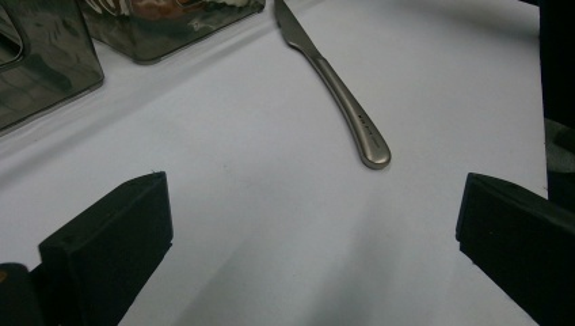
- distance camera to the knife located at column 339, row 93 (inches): 8.2
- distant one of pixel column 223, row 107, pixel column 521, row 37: pixel column 521, row 37
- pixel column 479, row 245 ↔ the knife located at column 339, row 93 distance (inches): 5.9
